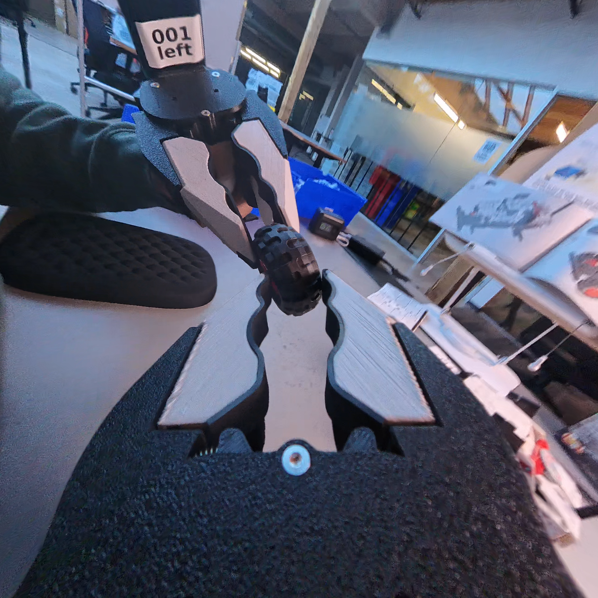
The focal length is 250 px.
Say the depth of the spot at pixel (x=348, y=14).
Options: 9 feet | 16 feet
16 feet
What depth does the camera see the spot at pixel (x=313, y=38) at?
Options: 15 feet | 27 feet
15 feet
camera to the spot at pixel (x=521, y=12) distance pls
Options: 5 feet | 10 feet
10 feet
Between the spot at pixel (x=116, y=309) and the spot at pixel (x=513, y=13), which is at greater depth?
Options: the spot at pixel (x=116, y=309) | the spot at pixel (x=513, y=13)
the spot at pixel (x=513, y=13)
Estimate the distance that separates the spot at pixel (x=580, y=116) and the spot at pixel (x=116, y=309).
Options: 16 feet | 35 feet | 162 feet | 75 feet
16 feet
